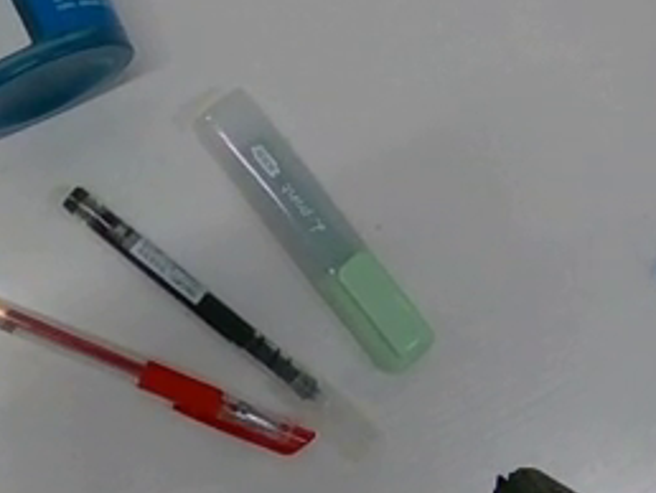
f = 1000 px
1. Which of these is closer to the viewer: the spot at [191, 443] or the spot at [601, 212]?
The spot at [191, 443]
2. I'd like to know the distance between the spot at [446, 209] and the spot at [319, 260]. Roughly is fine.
60mm
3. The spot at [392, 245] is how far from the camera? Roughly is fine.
383mm
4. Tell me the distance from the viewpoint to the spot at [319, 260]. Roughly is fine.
361mm
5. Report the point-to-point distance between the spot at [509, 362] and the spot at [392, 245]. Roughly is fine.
65mm
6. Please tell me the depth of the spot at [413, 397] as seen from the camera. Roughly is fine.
376mm
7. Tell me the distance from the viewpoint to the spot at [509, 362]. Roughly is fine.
390mm
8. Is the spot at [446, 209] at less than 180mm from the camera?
No
